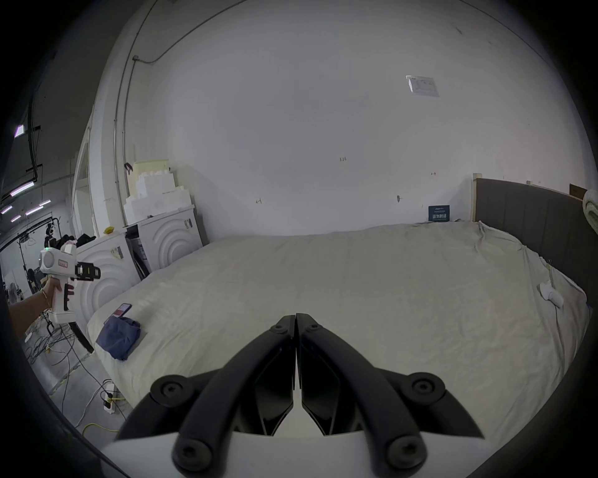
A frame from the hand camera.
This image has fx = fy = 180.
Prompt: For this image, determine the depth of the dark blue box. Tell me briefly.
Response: Around 94.8cm.

